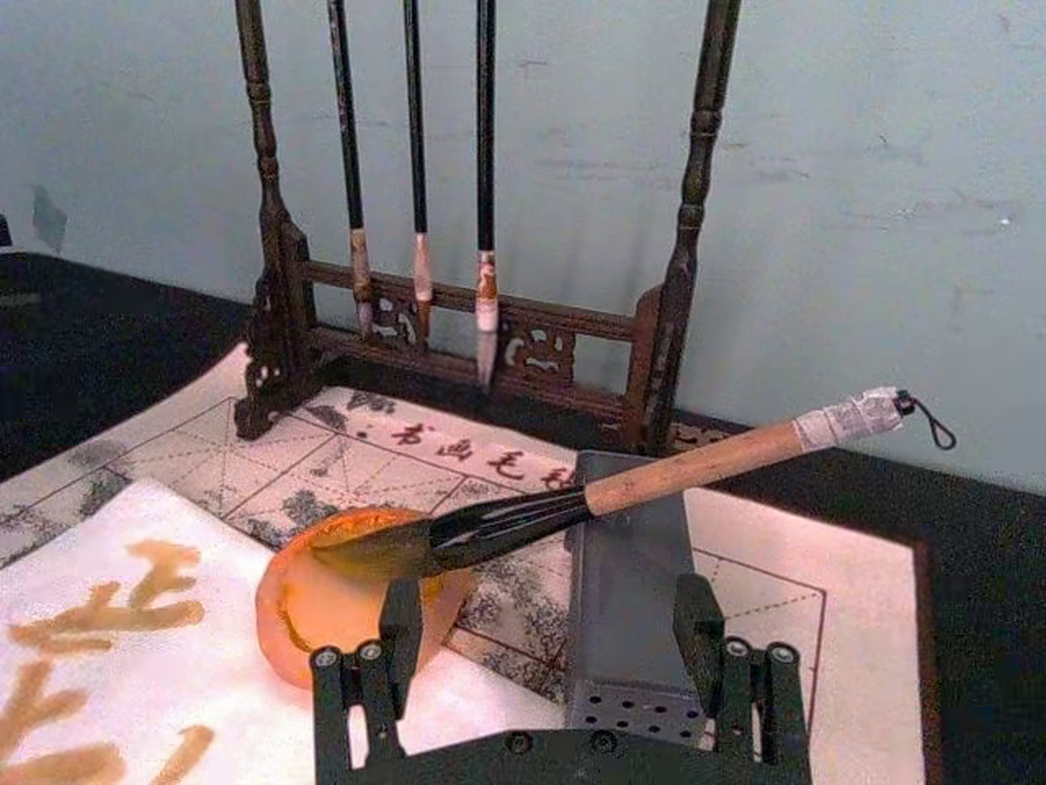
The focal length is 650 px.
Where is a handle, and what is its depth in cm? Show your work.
Position in the image: (870, 412)
Edges: (586, 496), (896, 405)
Apparent size = sqrt((896 - 586)**2 + (496 - 405)**2) = 323 px
Real size ~ 11.0 cm
Distance from the camera = focal length * real size / apparent size = 650 * 11.0 / 323 = 22.1 cm
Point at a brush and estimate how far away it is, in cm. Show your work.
Position in the image: (469, 535)
Edges: (335, 569), (909, 412)
Apparent size = sqrt((909 - 335)**2 + (569 - 412)**2) = 595 px
Real size ~ 23.8 cm
Distance from the camera = focal length * real size / apparent size = 650 * 23.8 / 595 = 26.0 cm
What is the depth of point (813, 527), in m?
0.35
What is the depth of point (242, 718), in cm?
25.3
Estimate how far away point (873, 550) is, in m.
0.34
